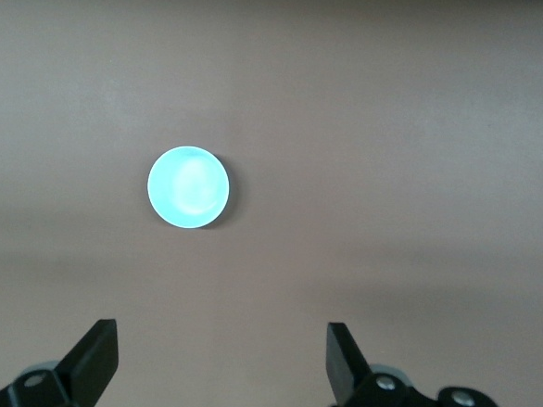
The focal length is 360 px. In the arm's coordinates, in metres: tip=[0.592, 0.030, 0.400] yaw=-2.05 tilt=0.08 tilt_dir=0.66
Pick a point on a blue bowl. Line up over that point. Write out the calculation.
Blue bowl: at (188, 187)
Going straight down, the gripper lands at: (258, 216)
Offset right in the image ≈ -0.109 m
Offset up in the image ≈ 0.047 m
Image right, in the arm's axes = (cos(yaw), sin(yaw)) = (cos(-2.05), sin(-2.05)) = (-0.461, -0.887)
Image up, in the arm's axes = (-sin(yaw), cos(yaw)) = (0.887, -0.461)
Move = offset right · image right + offset up · image up = -0.109 · (-0.461, -0.887) + 0.047 · (0.887, -0.461) = (0.092, 0.075) m
Goal = tip + move = (0.592, 0.030) + (0.092, 0.075) = (0.684, 0.105) m
Length of the move = √(0.092² + 0.075²) = 0.119 m
Lined up before moving (within 0.02 m)? 0.119 ≥ 0.02, so no
